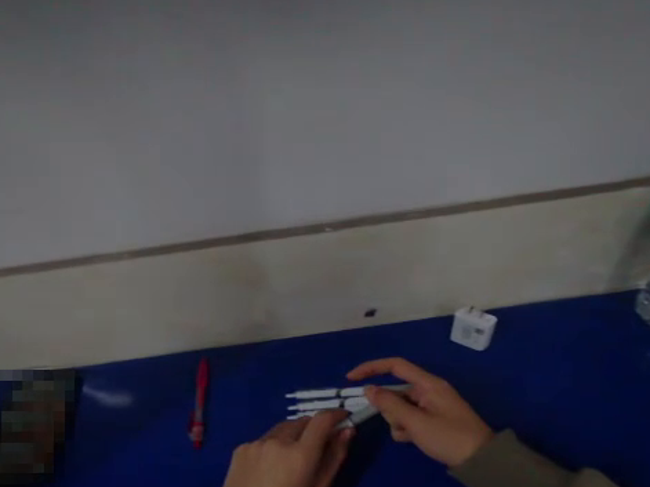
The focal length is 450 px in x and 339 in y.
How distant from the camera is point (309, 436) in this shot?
1.067 ft

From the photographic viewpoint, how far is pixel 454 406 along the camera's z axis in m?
0.342

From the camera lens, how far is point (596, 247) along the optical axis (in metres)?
0.558

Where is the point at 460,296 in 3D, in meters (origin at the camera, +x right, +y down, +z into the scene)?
(0.166, 0.090, 0.567)

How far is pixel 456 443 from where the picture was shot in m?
0.320

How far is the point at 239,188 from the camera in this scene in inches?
16.86

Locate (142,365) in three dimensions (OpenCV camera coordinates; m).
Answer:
(-0.220, 0.195, 0.507)

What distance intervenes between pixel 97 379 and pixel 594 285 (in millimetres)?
621

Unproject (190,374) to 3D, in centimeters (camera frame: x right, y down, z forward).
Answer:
(-15.6, 20.0, 48.9)

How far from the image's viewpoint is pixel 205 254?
1.653 ft

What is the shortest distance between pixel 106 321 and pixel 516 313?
504 millimetres

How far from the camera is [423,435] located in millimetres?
328

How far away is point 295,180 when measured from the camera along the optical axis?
436 millimetres

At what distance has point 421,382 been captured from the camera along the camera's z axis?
14.40 inches
